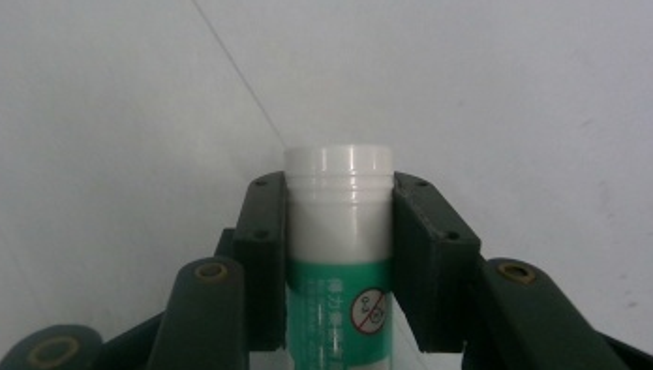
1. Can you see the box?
Nope
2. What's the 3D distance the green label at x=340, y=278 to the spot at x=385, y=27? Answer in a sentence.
From the green label at x=340, y=278 to the spot at x=385, y=27 it is 9.6 cm.
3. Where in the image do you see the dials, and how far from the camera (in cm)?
I don't see any dials in this image.
